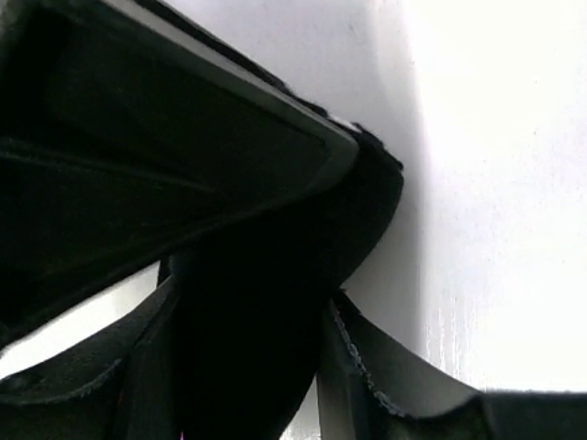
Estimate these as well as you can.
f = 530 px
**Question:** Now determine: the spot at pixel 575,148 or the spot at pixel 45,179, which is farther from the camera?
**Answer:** the spot at pixel 575,148

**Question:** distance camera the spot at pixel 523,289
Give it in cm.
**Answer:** about 14.2cm

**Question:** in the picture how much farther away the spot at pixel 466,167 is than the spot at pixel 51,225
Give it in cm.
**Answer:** about 5.6cm

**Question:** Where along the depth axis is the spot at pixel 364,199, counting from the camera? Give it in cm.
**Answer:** about 12.2cm

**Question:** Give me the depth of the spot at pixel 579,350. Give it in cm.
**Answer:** about 13.8cm

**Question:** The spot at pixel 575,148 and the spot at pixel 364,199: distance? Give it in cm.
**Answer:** about 6.1cm

